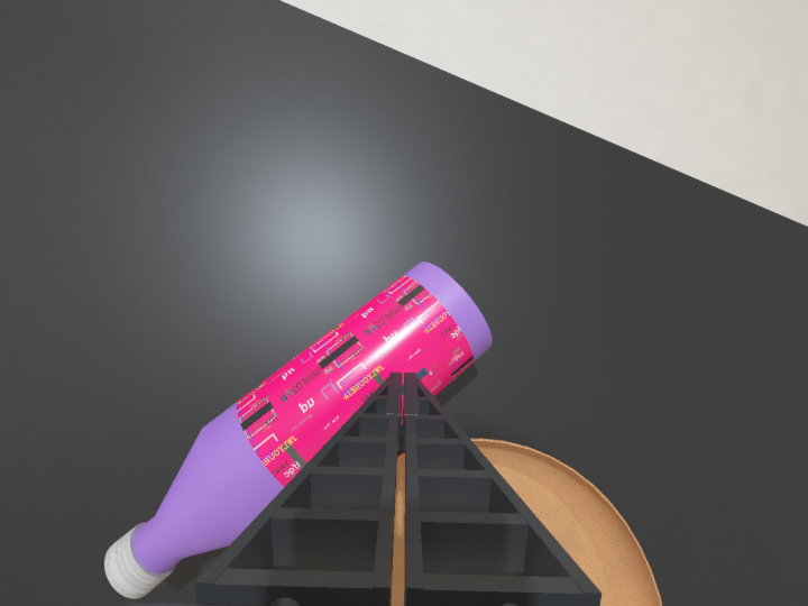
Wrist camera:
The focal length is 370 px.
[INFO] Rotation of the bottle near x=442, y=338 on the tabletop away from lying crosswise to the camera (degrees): 39
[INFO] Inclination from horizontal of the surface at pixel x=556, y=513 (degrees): 0
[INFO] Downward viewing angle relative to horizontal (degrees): 77
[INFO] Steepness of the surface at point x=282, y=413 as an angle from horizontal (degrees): 23
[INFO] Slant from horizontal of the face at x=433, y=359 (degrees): 24
